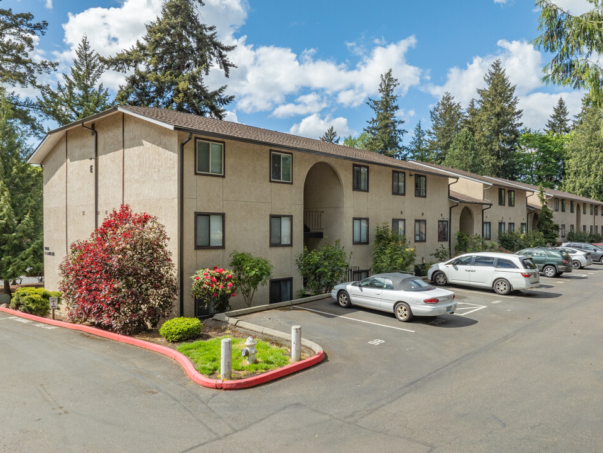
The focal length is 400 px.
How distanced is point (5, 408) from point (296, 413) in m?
5.08

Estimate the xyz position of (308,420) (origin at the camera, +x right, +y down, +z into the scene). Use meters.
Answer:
(0.12, 3.18, 6.54)

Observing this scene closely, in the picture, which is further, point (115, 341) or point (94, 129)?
point (94, 129)

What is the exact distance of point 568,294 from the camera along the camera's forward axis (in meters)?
18.4

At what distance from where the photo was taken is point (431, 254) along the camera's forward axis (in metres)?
25.7

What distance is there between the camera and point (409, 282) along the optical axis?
44.7ft

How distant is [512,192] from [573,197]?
50.4ft

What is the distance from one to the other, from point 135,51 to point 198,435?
3912cm

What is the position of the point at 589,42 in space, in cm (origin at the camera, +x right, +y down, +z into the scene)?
(952, -607, 1293)

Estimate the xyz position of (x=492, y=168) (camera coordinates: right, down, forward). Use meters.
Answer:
(29.28, -8.82, 60.46)

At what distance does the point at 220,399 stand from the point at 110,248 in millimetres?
7664

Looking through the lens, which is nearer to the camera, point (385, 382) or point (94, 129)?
point (385, 382)

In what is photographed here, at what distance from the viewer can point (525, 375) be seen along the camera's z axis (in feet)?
27.8

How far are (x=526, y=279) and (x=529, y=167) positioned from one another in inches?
2335

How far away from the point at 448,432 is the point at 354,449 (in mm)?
1565

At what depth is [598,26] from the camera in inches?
496

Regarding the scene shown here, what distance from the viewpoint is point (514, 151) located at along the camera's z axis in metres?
63.1

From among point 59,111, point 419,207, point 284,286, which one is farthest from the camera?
point 59,111

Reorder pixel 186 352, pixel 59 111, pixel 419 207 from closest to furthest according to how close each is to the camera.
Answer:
pixel 186 352 < pixel 419 207 < pixel 59 111

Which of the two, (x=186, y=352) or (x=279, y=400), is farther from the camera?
(x=186, y=352)

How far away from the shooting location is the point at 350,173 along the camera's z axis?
67.0 feet

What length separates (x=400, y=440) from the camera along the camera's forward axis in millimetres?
5859

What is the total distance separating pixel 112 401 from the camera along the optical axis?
24.0 ft
